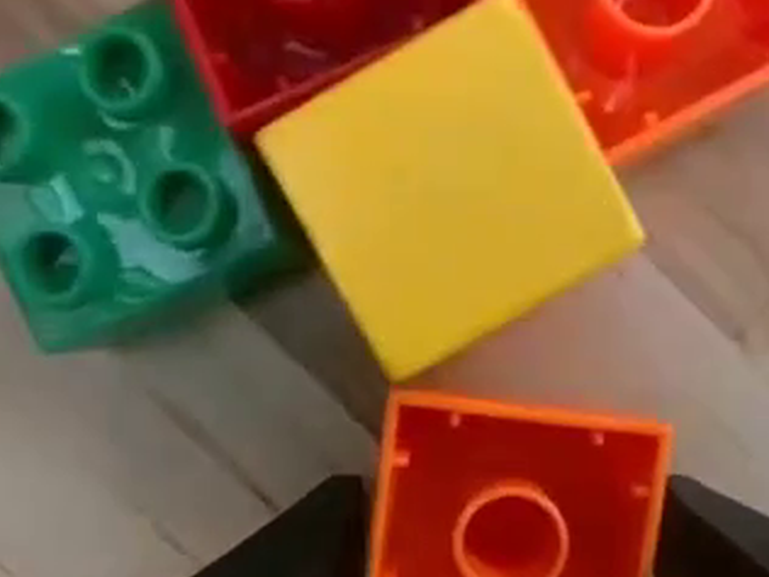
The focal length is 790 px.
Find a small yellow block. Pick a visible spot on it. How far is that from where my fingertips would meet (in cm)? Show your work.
Where the fingertips would meet: pixel (520, 506), depth ≈ 10.9 cm
Small yellow block: pixel (436, 161), depth ≈ 8.0 cm
Ahead = object depth - fingertip depth = 8.0 - 10.9 = -2.9 cm
Right of the fingertips ≈ -1.1 cm
Down from the fingertips ≈ -4.0 cm
Total distance = √(ahead² + right² + down²) = √((-2.9)² + (-1.1)² + (-4.0)²) = 5.1 cm
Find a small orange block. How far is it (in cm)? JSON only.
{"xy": [521, 488], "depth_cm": 9.1}
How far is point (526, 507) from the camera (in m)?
0.095
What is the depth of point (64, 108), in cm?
9.1
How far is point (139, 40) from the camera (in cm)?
8.9
